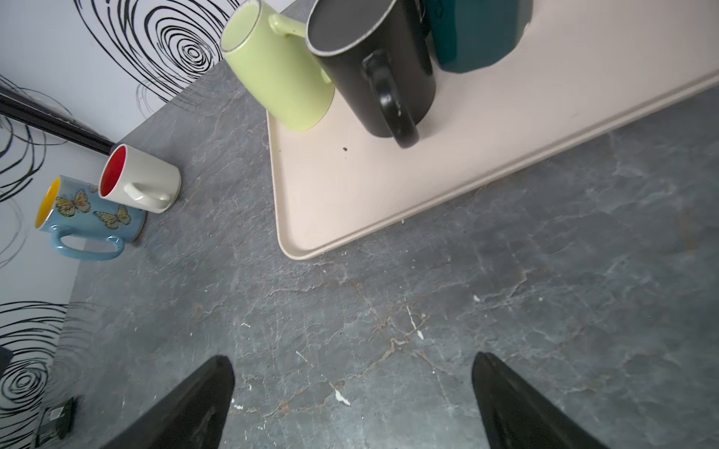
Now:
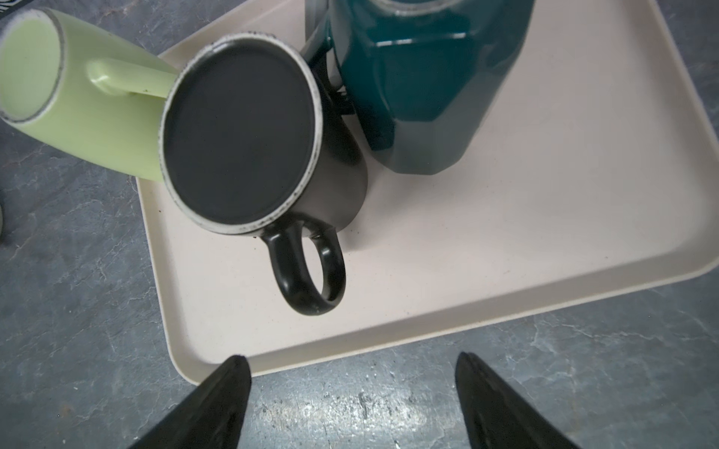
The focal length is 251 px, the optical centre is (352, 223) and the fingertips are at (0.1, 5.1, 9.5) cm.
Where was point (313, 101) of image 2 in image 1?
out of view
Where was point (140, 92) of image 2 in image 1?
[291, 33]
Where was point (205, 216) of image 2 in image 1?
[324, 50]
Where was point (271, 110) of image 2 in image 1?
out of view
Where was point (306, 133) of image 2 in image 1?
out of view
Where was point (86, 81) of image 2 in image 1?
[268, 25]
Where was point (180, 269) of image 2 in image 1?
[289, 187]
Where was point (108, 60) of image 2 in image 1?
[279, 15]
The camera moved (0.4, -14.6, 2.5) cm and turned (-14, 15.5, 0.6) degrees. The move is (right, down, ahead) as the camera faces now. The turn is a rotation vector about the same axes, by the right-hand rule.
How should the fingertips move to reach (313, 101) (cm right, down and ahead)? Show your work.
Same point in image 1: out of view, so can't triangulate
Depth ≈ 9.6 cm
Right of the camera ≈ -1.5 cm
Down from the camera ≈ -4.4 cm
From the fingertips = (right, down, depth) − fingertips = (-1.5, -4.4, 9.6) − (0.1, 5.1, 9.5) = (-1.6, -9.5, 0.1) cm
Between the fingers? no
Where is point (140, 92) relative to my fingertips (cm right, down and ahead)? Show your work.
Same point in image 1: (291, 33)
Lens distortion: small, but non-square pixels can throw off triangulation
Depth ≈ 13.8 cm
Right of the camera ≈ -11.7 cm
Down from the camera ≈ -6.7 cm
From the fingertips = (right, down, depth) − fingertips = (-11.7, -6.7, 13.8) − (0.1, 5.1, 9.5) = (-11.8, -11.8, 4.3) cm
Between the fingers? no
